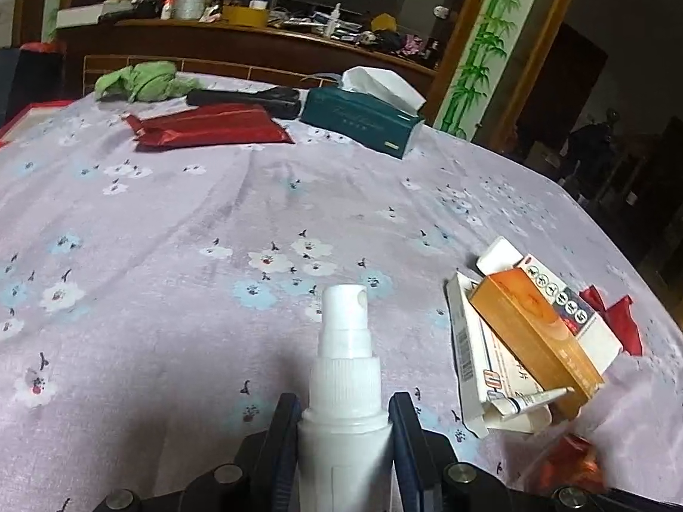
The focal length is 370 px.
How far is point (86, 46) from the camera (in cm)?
67.5
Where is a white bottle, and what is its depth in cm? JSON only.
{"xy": [343, 427], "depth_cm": 9.8}
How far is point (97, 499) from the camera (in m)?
0.102
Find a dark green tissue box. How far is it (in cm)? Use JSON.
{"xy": [363, 117], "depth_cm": 41.0}
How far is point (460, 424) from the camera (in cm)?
17.8
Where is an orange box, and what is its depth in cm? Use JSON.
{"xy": [509, 303], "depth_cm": 20.2}
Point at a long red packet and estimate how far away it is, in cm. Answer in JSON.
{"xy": [224, 123], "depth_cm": 33.4}
